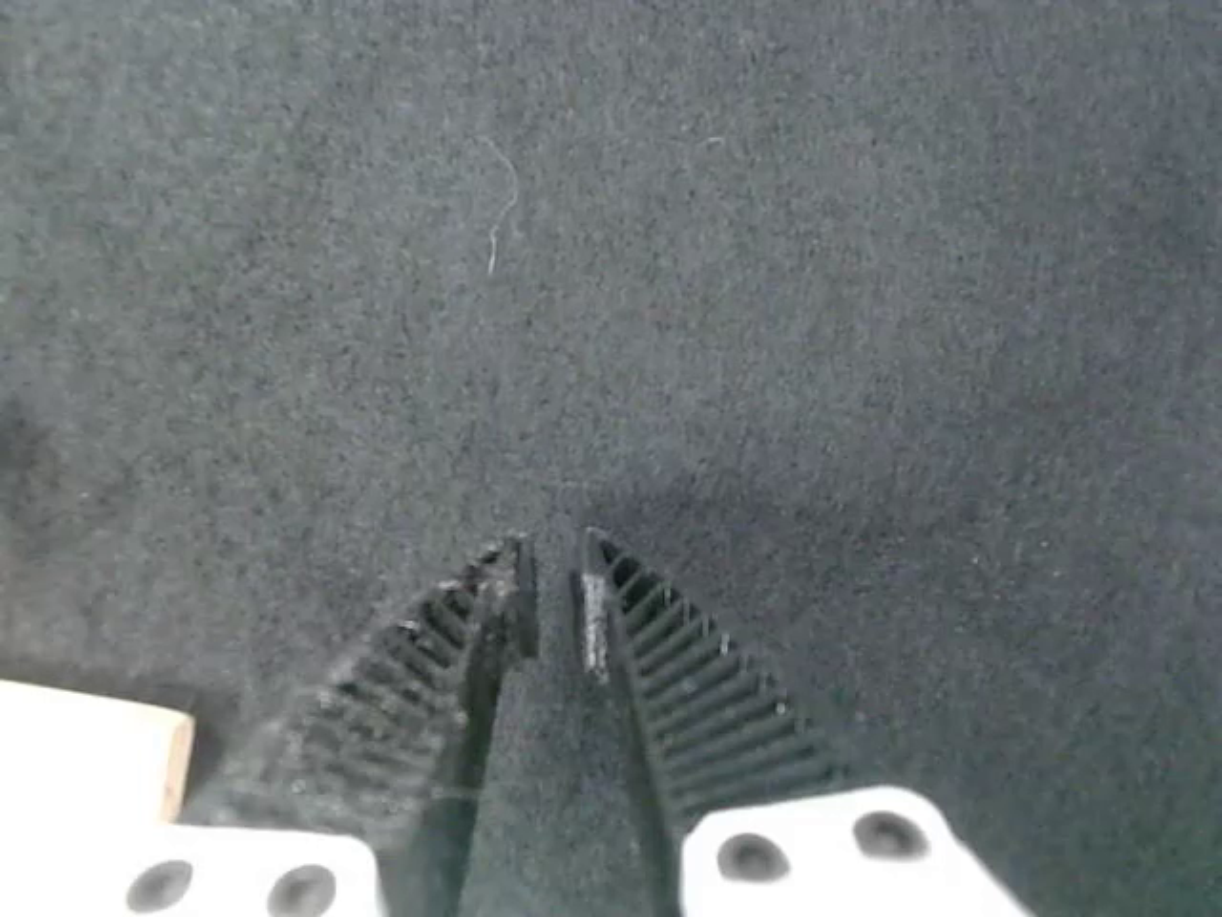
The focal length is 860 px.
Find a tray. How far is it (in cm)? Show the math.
Location: (86, 755)
Endpoints: (97, 696), (97, 828)
Span in pixels = 828 - 696 = 132 px
True span: about 2.0 cm
Distance = focal length * true span / span in pixels = 860 * 2.0 / 132 = 13.0 cm
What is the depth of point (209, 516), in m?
0.14
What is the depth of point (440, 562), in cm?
14.1
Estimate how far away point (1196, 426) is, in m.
0.15
